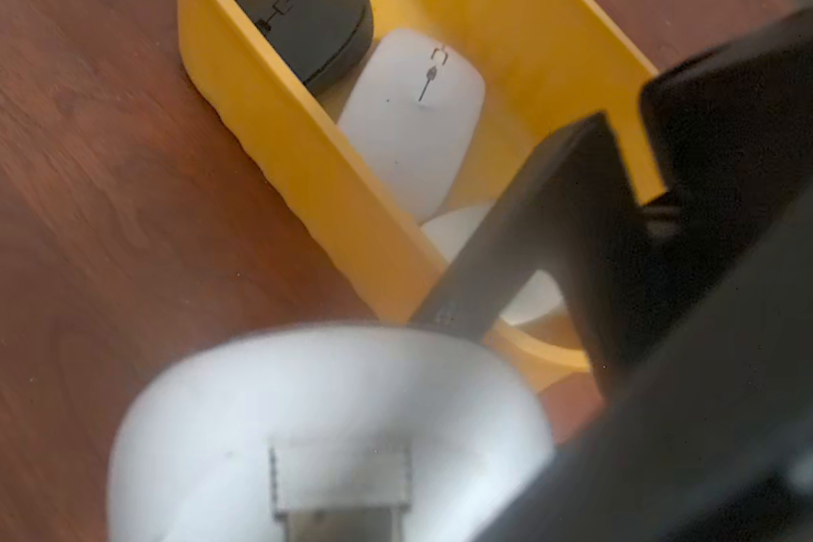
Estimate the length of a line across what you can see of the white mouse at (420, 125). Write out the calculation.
Actual span: about 5.8 cm
Edge pixels: (351, 91), (467, 149)
Span in the image = sqrt((467 - 351)^2 + (149 - 91)^2) = 130 px
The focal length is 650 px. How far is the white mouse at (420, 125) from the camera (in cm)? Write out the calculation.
Depth = focal length * actual span / span in the image = 650 * 5.8 / 130 = 29.0 cm
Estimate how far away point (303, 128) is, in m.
0.231
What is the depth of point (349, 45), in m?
0.295
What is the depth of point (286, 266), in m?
0.266
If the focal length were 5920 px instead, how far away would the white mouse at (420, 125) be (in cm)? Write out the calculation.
Depth = focal length * actual span / span in the image = 5920 * 5.8 / 130 = 264.1 cm
